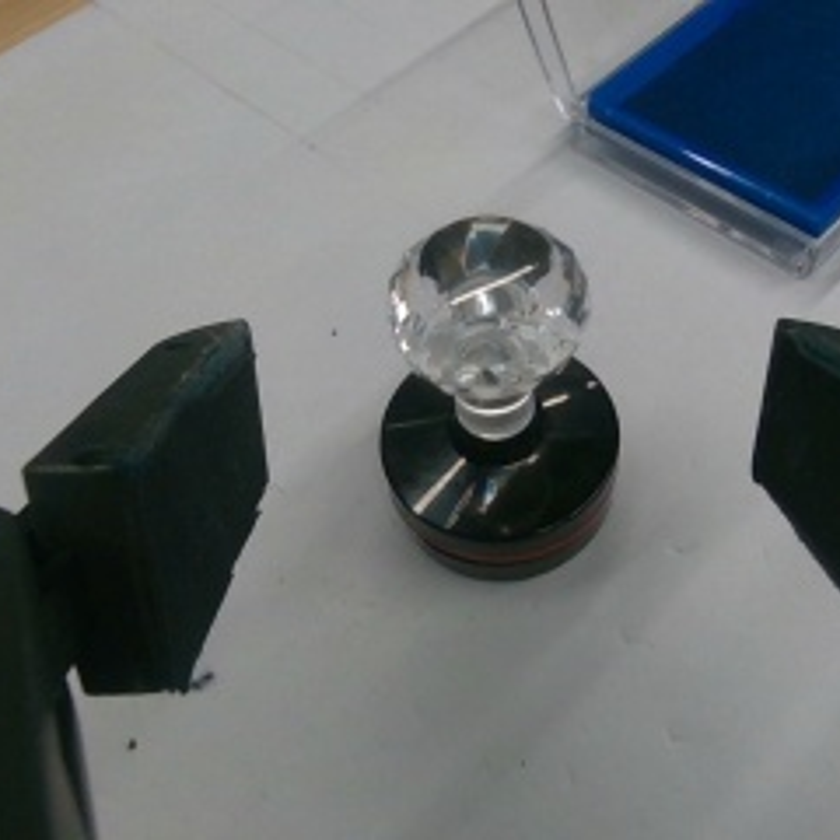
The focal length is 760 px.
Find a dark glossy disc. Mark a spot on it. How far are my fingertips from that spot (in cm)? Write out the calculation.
Where the fingertips would meet: pixel (507, 387), depth ≈ 10.8 cm
Dark glossy disc: pixel (502, 502), depth ≈ 15.6 cm
Forward = object depth - fingertip depth = 15.6 - 10.8 = 4.8 cm
Right of the fingertips ≈ 0.1 cm
Down from the fingertips ≈ 2.1 cm
Distance = √(forward² + right² + down²) = √(4.8² + 0.1² + 2.1²) = 5.2 cm
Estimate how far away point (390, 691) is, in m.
0.163
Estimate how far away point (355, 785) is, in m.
0.154
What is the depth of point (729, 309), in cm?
20.4
